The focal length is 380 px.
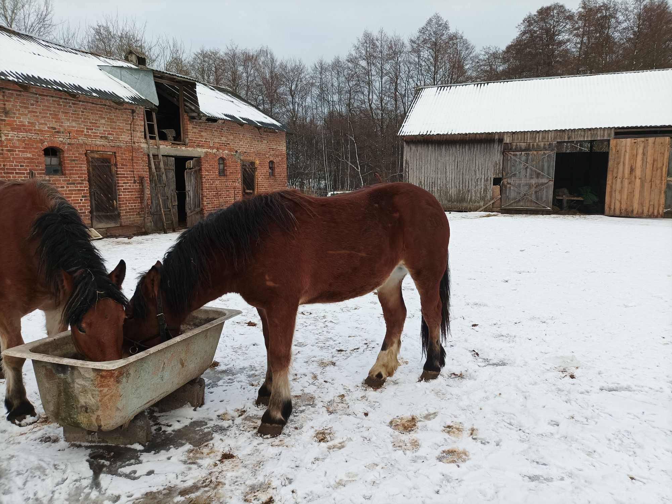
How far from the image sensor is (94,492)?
2.17 meters

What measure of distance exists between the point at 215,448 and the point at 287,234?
5.07ft

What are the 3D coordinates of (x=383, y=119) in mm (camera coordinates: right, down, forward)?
(4142, -11568, 33285)

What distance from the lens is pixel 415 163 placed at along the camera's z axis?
1791 cm

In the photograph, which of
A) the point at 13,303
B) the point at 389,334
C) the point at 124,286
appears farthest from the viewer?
the point at 124,286

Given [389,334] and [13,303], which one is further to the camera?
[389,334]

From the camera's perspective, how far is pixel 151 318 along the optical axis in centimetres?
261

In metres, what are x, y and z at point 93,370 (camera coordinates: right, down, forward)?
(-1.37, 0.67, 2.16)

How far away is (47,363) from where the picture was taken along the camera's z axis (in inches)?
90.2

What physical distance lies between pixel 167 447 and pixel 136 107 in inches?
450

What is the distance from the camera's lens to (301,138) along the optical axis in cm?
3387

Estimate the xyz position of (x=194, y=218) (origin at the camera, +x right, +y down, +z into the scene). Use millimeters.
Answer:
(-5062, -1206, 13599)

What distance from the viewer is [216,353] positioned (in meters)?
4.08

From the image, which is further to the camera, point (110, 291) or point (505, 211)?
point (505, 211)

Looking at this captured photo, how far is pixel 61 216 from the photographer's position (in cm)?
268

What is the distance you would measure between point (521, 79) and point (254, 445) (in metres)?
22.7

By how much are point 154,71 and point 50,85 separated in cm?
390

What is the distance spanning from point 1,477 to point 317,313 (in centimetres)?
352

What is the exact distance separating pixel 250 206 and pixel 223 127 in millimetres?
12697

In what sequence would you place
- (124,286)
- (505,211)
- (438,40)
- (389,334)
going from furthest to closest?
(438,40) > (505,211) > (124,286) > (389,334)

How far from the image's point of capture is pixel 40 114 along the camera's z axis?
29.8 feet

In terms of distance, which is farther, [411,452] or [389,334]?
[389,334]

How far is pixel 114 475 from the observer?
7.52ft
